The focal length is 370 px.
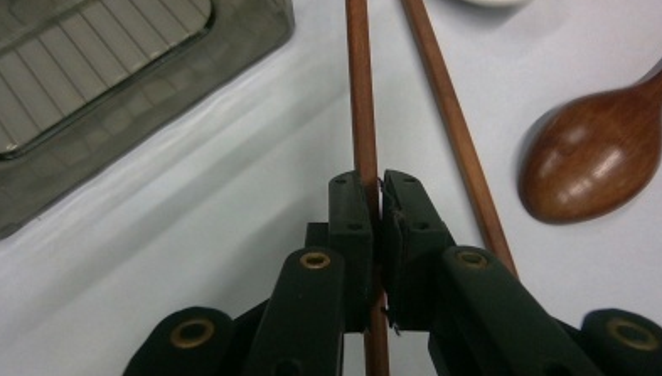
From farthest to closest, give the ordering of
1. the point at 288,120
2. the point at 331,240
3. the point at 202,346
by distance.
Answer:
the point at 288,120 > the point at 331,240 > the point at 202,346

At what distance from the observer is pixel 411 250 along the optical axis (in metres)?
0.078

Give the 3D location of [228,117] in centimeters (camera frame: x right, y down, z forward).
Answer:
(-4.2, -2.9, 15.1)

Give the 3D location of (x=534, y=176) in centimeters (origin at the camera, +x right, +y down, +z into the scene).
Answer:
(7.7, -0.4, 13.6)

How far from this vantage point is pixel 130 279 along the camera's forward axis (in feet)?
0.432

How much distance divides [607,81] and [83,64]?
0.227 metres

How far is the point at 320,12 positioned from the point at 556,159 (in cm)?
11.7

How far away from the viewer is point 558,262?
13.3 cm

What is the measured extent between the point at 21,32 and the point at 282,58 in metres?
0.116

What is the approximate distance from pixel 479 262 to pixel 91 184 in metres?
0.142

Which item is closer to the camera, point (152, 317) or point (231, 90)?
point (152, 317)

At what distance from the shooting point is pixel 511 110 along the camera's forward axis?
15.2 centimetres

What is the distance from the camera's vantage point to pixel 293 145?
0.147 m

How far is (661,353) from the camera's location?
0.051 m

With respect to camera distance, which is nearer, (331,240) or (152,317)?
(331,240)

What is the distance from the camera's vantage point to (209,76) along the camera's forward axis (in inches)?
5.67

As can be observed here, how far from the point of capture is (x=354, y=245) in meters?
0.078
